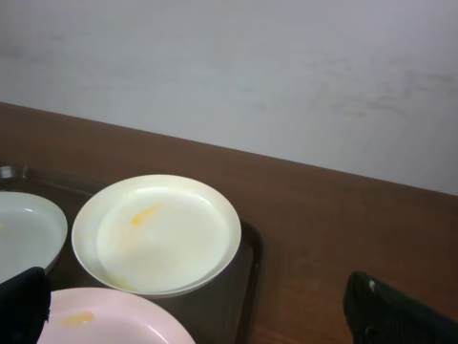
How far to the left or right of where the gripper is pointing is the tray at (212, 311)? 15 mm to the right
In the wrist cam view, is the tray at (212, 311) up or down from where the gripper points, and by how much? 172 mm down
